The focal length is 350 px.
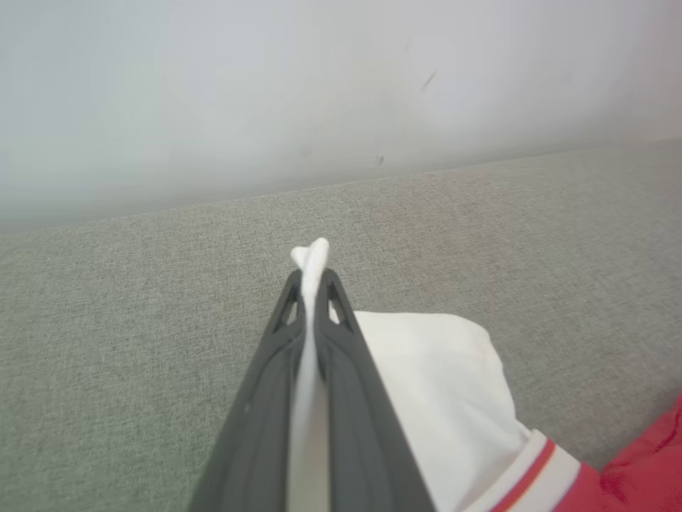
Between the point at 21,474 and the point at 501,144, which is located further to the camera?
the point at 501,144

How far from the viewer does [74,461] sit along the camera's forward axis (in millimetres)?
112

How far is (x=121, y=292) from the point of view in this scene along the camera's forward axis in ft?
0.53

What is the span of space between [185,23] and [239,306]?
0.22 meters

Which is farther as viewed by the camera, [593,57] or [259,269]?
[593,57]

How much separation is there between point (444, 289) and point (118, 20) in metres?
0.29

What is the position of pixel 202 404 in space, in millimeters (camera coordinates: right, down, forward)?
(-57, 61, 134)

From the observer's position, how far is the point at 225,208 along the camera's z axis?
219 mm

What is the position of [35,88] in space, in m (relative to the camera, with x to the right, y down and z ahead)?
(-0.231, -0.129, 0.236)

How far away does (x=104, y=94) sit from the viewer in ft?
0.85

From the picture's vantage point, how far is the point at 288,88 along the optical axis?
31.2 centimetres

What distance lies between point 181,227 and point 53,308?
0.261 feet

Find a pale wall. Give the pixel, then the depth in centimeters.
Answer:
(206, 92), 28.8 centimeters

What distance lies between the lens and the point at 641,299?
8.71 inches

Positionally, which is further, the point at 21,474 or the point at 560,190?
the point at 560,190

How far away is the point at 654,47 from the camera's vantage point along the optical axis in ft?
1.39

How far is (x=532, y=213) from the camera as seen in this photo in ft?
0.87

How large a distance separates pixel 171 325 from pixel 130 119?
8.62 inches
